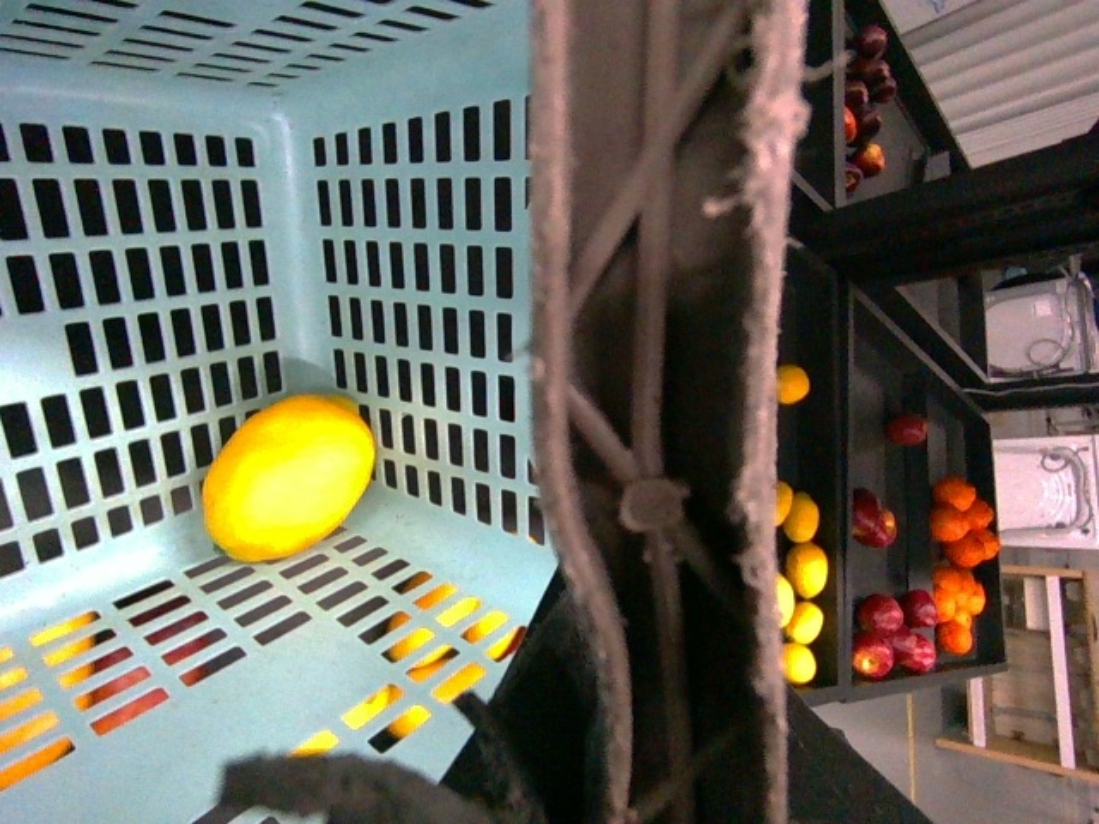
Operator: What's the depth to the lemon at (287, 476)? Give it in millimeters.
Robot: 294 millimeters
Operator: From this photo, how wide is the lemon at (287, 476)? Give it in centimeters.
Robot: 8.3 centimeters
